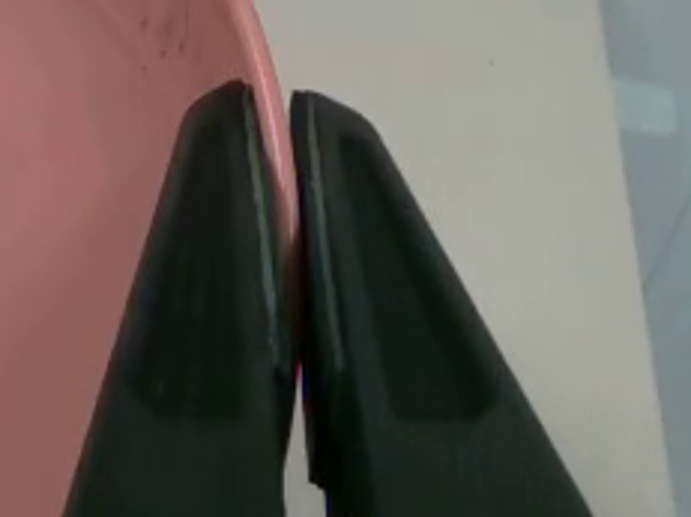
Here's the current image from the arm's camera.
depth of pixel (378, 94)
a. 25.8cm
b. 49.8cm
b
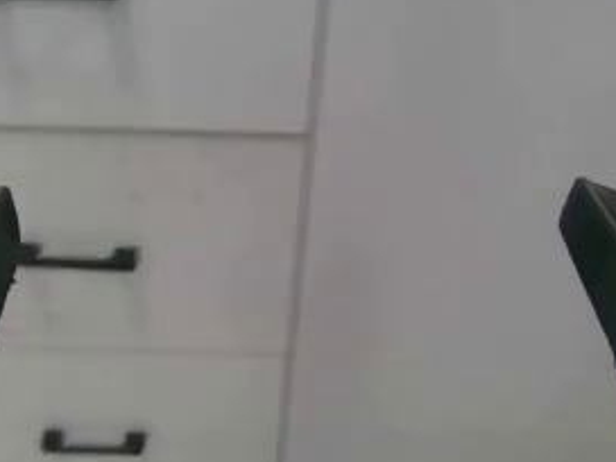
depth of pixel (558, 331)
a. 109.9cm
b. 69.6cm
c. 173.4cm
b
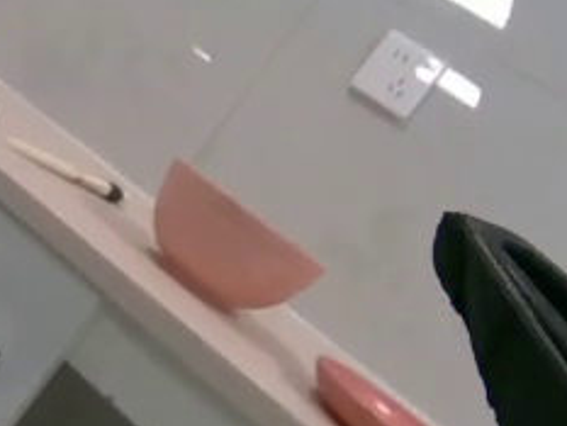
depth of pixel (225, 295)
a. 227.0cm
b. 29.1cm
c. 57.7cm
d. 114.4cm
c
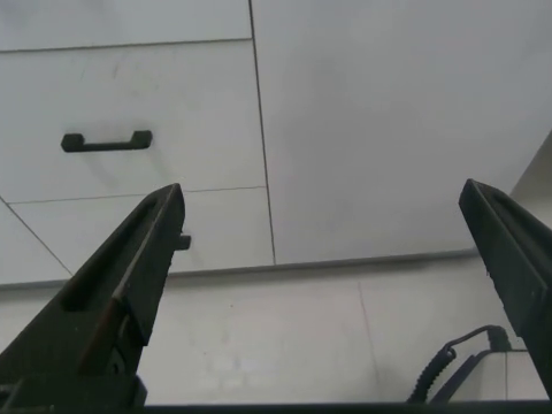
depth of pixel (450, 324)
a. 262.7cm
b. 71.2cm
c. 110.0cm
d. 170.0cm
b
